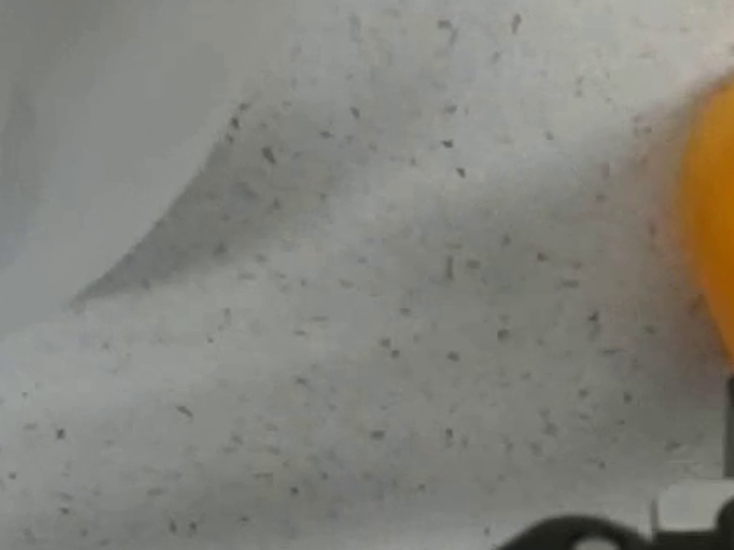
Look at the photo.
- the surface at 340,312 distance to camera: 29 cm.
- viewer distance to the surface at 330,377: 30 cm.
- depth reading for the surface at 549,169: 27 cm.
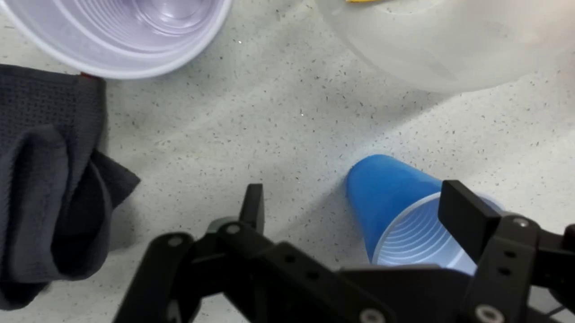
- the surface at 457,232 distance to camera: 14 cm.
- viewer distance to the surface at 103,43: 14 cm.
- depth reading for the surface at 11,192: 23 cm.
